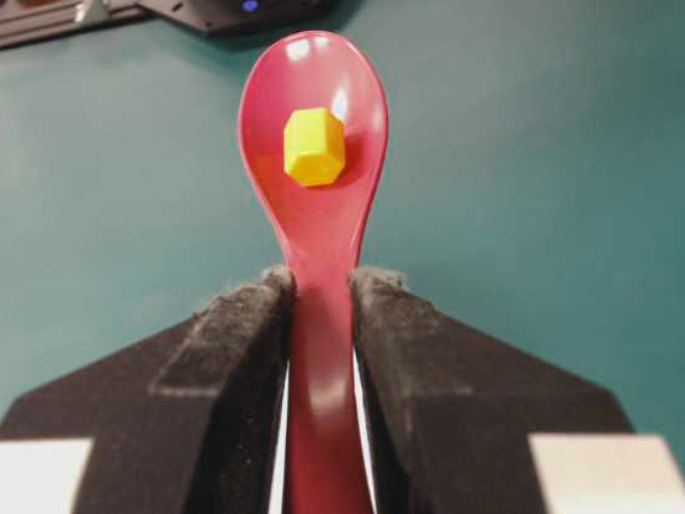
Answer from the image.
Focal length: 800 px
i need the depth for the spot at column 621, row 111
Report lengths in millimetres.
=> roughly 546 millimetres
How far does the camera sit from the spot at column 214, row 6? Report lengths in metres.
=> roughly 0.630 metres
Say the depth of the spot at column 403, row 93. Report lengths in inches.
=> roughly 22.9 inches
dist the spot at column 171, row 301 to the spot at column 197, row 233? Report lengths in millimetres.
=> roughly 53 millimetres
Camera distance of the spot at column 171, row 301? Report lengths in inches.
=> roughly 19.9 inches
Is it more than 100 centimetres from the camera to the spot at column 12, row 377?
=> no
